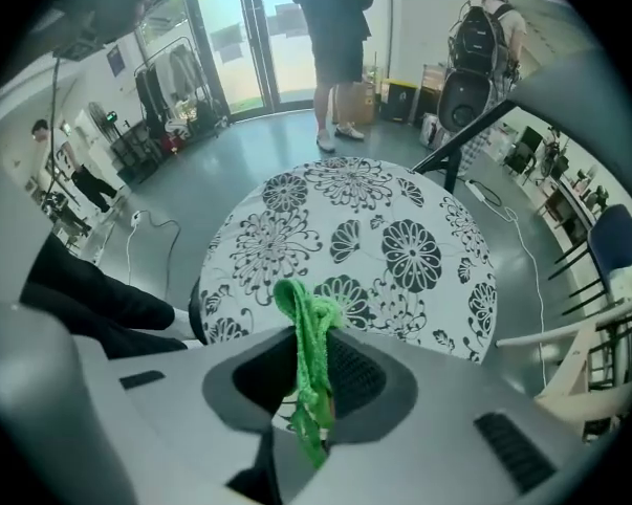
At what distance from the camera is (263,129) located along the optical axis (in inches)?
61.80

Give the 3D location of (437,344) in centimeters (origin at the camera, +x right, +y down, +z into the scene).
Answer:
(12.9, 9.7, 13.0)

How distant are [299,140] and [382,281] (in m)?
1.556

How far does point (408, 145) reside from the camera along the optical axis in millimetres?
1211

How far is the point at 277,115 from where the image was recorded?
1.863 meters

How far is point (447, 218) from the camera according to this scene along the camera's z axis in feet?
0.653

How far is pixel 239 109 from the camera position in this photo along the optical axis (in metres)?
1.776

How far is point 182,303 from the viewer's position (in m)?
0.590

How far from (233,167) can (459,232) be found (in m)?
1.474

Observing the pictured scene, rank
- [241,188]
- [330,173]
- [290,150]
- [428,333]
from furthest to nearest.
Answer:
[290,150] > [241,188] > [330,173] > [428,333]

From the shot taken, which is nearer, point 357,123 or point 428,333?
point 428,333

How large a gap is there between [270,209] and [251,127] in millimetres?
2308

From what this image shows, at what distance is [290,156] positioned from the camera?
1126 mm

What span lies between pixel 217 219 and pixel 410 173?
95.6 centimetres

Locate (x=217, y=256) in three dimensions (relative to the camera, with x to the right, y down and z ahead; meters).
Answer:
(-0.131, 0.005, 0.190)

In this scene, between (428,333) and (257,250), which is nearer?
(428,333)

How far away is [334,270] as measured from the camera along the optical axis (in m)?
0.182
